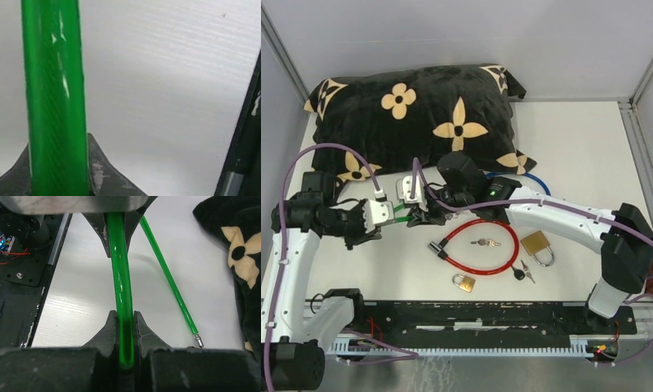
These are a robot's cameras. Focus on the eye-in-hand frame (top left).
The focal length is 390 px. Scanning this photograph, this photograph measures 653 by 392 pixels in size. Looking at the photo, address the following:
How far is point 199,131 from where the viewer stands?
31.6 centimetres

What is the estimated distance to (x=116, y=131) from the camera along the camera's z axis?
0.313 metres

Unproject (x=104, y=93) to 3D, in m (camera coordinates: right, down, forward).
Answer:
(-0.022, -0.004, 0.308)

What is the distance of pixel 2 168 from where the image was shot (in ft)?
1.023

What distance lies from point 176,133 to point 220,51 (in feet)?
0.232

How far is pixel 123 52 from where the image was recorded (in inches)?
11.99

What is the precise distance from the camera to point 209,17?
30.5cm

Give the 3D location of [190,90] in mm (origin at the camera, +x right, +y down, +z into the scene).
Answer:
(44, -6, 311)

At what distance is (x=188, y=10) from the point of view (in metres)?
0.303

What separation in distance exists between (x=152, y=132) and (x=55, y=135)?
9.39 inches

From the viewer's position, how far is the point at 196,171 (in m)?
0.321

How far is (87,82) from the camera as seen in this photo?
1.004 ft

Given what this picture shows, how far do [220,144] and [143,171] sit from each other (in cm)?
6.4

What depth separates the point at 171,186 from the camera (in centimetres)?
32.1

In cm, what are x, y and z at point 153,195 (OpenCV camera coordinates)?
(1.7, 7.8, 32.1)
